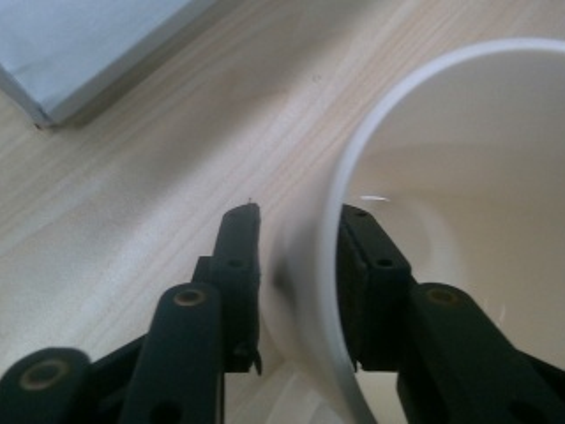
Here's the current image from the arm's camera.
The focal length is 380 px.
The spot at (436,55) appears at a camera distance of 18cm.
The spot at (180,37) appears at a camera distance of 16cm.
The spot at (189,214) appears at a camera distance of 14cm.
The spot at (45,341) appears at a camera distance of 13cm.
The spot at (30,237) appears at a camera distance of 13cm.
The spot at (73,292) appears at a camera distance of 13cm.
